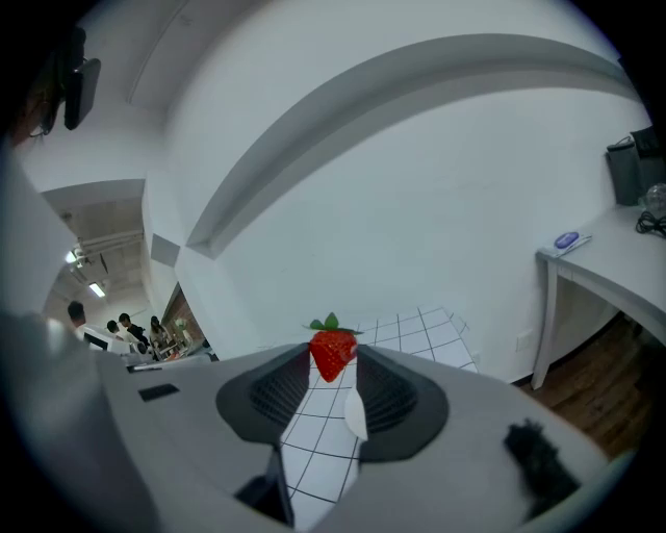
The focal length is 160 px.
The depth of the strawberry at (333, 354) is 4.1 inches.
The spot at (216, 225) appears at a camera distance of 31.2 inches.
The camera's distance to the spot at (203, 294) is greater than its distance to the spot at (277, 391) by 28.4 inches.
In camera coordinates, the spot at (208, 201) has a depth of 22.3 inches.
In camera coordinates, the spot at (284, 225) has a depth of 24.5 inches.
